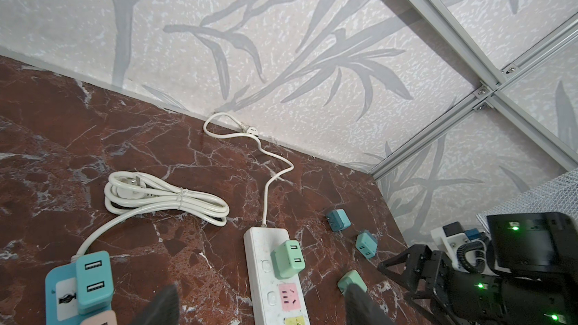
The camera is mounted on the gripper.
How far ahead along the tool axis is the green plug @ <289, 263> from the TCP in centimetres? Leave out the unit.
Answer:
17.6
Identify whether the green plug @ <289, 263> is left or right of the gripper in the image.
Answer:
right
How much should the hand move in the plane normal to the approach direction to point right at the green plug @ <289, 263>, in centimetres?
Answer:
right by 4.2, then down by 17.8
